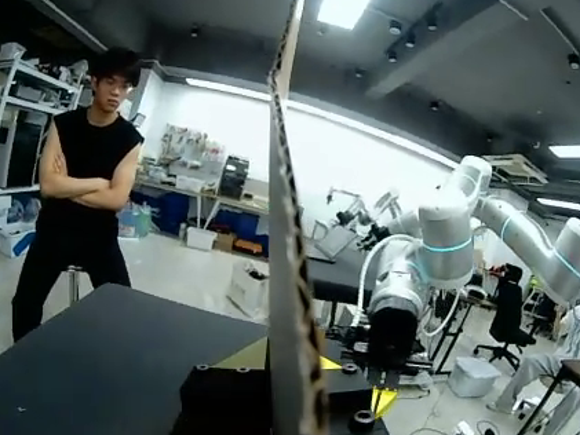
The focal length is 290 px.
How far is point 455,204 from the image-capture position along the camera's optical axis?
1.493ft

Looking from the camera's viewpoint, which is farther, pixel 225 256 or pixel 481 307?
pixel 481 307

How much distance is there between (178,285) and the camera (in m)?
2.570

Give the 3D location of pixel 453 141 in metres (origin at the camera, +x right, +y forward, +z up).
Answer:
(3.066, 4.707, 1.462)

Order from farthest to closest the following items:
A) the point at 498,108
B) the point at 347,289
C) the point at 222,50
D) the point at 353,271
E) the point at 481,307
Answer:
the point at 481,307 > the point at 222,50 > the point at 498,108 > the point at 353,271 > the point at 347,289

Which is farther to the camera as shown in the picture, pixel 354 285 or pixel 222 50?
pixel 222 50

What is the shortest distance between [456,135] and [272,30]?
12.204 feet

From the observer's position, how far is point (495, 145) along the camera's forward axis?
177.68 inches

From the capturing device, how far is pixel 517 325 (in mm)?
2179

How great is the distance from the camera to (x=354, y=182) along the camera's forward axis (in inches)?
197.65

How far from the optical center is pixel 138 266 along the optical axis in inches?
106.39

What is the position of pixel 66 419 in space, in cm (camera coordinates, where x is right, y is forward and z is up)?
(-29.7, 22.9, -26.6)

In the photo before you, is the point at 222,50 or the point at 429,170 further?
the point at 429,170

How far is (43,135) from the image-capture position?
2.242 meters

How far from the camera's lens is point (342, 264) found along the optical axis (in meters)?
1.753

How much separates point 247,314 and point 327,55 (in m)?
3.836

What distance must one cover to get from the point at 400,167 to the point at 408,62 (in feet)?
8.304

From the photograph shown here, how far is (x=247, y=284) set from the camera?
92.22 inches

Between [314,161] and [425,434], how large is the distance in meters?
4.315

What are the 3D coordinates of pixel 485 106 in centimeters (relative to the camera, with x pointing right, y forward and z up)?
(313.4, 365.1, 181.4)

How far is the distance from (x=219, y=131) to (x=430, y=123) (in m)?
3.709

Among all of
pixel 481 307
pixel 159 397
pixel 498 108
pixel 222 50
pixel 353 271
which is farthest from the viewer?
pixel 481 307

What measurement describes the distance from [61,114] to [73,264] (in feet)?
2.102
